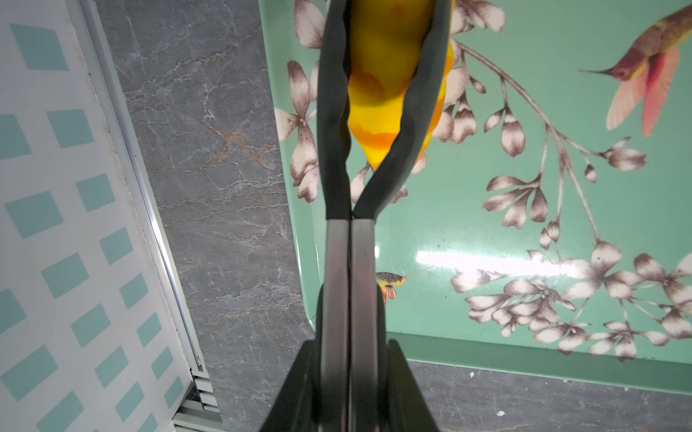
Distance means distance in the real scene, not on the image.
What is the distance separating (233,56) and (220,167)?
78 millimetres

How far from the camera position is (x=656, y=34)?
0.127 m

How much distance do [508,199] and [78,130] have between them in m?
0.379

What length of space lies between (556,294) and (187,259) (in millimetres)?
325

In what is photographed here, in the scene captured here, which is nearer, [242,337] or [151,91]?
[151,91]

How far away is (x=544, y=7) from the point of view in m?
0.131

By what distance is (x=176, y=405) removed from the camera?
407 millimetres

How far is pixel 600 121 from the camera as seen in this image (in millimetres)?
146

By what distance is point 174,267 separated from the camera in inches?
11.03

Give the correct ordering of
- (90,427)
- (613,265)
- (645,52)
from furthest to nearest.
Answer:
(90,427) > (613,265) > (645,52)

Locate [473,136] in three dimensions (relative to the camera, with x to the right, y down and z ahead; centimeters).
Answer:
(8.0, -4.7, 16.2)

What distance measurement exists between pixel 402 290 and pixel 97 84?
0.336m

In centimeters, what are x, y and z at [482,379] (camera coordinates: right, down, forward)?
(13.3, 14.8, 25.2)

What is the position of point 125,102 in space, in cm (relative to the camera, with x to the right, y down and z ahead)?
(-17.7, -8.5, 20.8)

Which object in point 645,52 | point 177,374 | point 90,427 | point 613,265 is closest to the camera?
point 645,52

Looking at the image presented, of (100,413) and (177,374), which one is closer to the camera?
(100,413)

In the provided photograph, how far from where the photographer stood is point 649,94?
137 millimetres

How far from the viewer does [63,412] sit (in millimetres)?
263

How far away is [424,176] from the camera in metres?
0.178

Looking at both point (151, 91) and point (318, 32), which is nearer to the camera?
point (318, 32)

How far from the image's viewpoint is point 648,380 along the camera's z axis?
20.0cm

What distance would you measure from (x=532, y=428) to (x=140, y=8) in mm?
480

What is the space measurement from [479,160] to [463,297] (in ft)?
0.351
